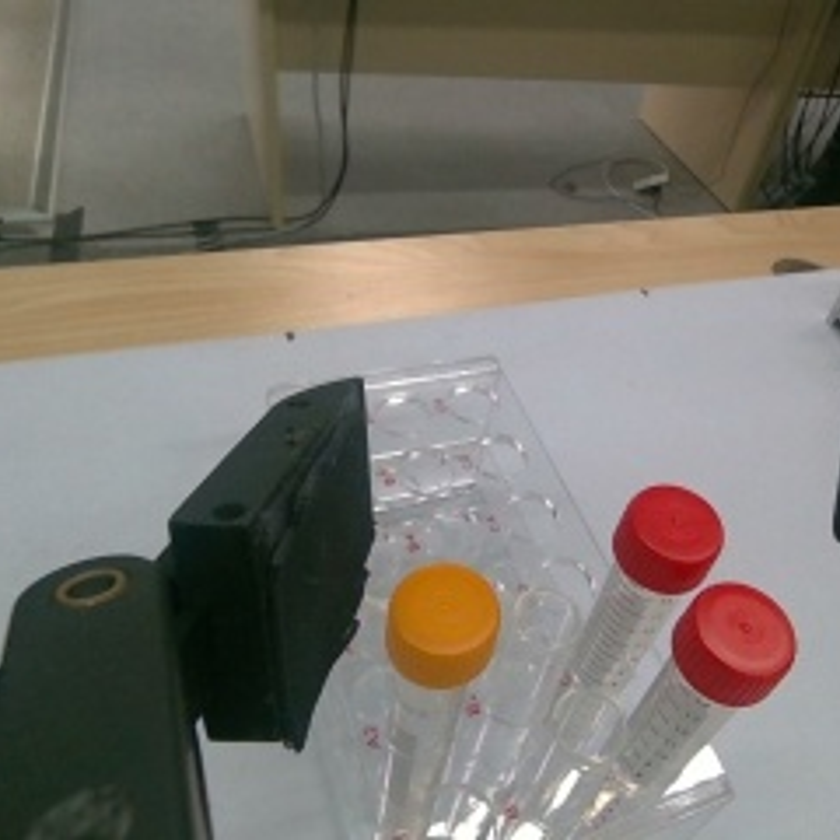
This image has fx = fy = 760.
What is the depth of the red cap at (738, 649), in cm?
13.2
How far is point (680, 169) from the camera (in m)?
2.151
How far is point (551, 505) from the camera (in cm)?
22.8
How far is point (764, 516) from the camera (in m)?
0.334
